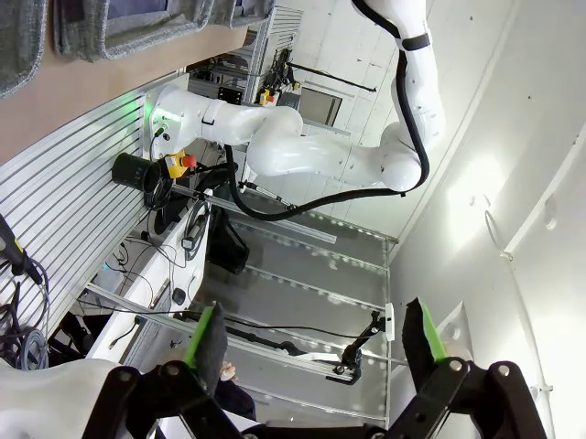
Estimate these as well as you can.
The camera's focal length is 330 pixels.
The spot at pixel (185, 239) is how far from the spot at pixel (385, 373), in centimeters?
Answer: 249.1 cm
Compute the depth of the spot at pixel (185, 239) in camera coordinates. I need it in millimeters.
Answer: 1091 mm
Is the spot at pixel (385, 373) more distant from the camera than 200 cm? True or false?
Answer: True
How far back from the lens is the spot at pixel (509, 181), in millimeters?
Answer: 2135 mm
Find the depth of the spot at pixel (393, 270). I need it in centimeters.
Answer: 410.1 cm
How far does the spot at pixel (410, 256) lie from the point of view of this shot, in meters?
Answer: 3.719 m
